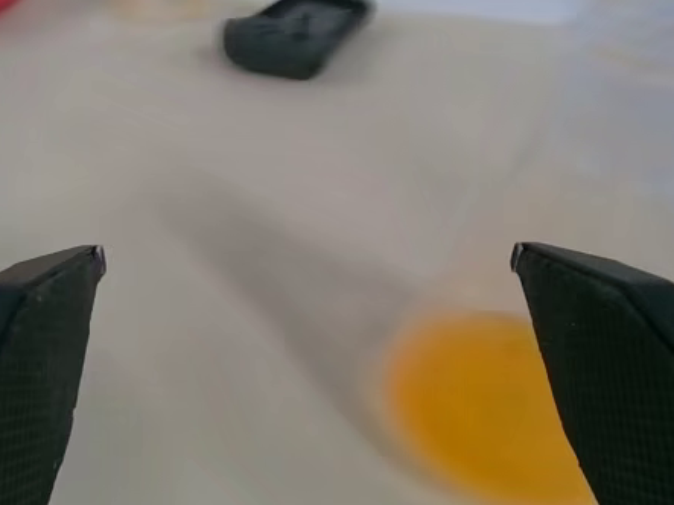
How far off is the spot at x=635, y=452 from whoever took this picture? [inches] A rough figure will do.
about 3 in
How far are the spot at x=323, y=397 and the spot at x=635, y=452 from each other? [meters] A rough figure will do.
about 0.18 m
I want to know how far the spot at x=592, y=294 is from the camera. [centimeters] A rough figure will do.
about 8 cm
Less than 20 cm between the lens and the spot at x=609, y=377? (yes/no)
yes
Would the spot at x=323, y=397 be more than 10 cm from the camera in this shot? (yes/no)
yes
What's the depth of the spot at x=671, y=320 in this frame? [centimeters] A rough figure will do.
about 7 cm
